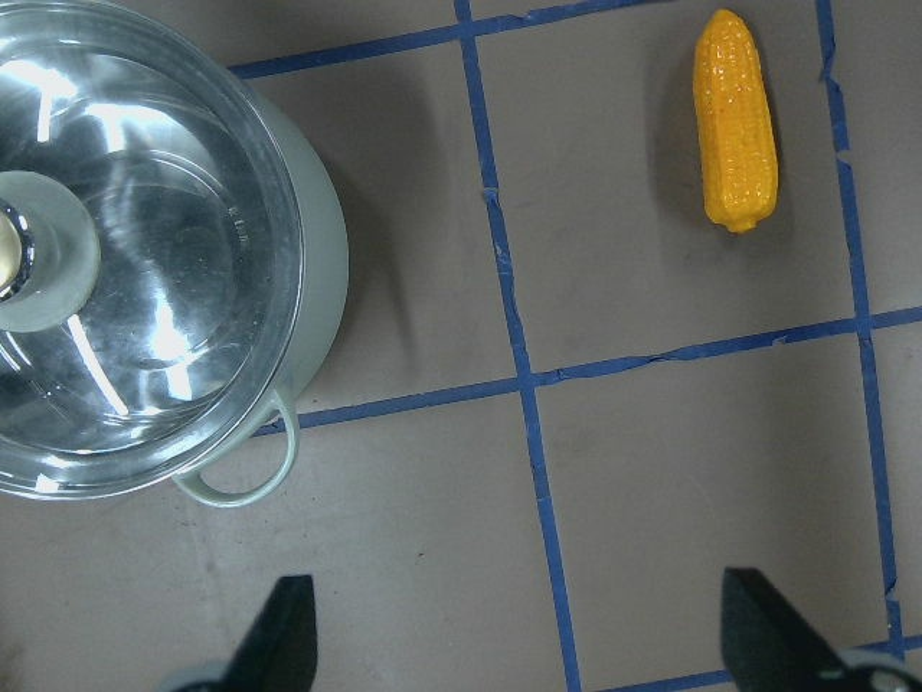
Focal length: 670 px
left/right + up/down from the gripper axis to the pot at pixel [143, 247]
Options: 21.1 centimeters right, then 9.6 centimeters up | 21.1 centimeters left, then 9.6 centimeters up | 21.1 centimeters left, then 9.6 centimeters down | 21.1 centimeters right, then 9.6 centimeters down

21.1 centimeters left, then 9.6 centimeters up

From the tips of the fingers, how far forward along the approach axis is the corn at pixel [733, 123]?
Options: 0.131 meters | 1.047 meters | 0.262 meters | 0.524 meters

0.262 meters

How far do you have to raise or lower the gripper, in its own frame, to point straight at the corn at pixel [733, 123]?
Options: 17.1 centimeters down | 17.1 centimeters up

17.1 centimeters up

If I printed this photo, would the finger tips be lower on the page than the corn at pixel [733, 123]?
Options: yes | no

yes

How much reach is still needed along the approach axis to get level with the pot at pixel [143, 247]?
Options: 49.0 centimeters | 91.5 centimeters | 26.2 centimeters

26.2 centimeters

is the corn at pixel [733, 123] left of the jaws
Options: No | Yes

No

